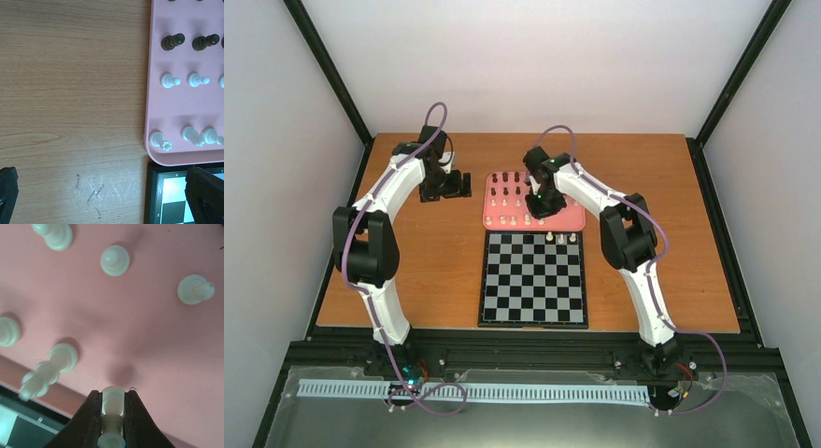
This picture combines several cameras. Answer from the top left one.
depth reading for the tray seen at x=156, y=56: 20.6 centimeters
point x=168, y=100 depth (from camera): 21.9 centimeters
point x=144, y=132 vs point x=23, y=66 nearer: point x=23, y=66
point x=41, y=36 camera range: 17.6 centimeters
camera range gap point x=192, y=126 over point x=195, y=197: 14.4 centimeters
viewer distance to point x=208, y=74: 22.6 centimeters
